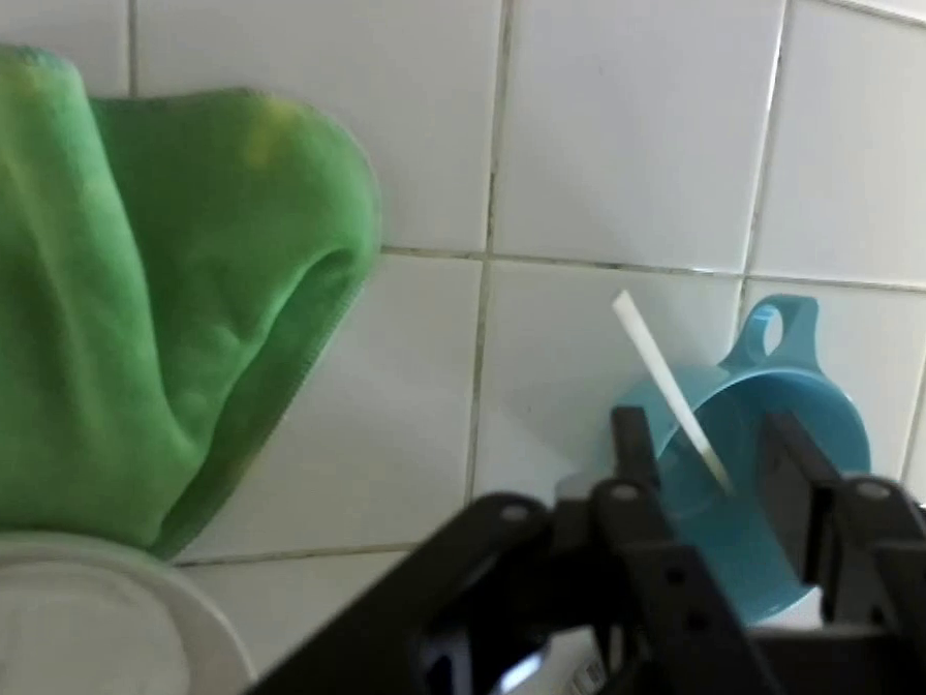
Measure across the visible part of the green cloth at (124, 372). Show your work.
Physical size ≈ 12.8 cm
Endpoints: (110, 538), (147, 101)
Size in pixels = √((147 - 110)² + (538 - 101)²) = 439 px
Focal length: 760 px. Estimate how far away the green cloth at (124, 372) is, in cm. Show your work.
Distance = focal length · physical size / size in pixels = 760 · 12.8 / 439 = 22.2 cm
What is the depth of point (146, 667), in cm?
24.5
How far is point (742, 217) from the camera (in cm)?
30.8
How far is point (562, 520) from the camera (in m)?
0.126
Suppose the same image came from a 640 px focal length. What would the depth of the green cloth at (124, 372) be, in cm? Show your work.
Distance = focal length · physical size / size in pixels = 640 · 12.8 / 439 = 18.7 cm
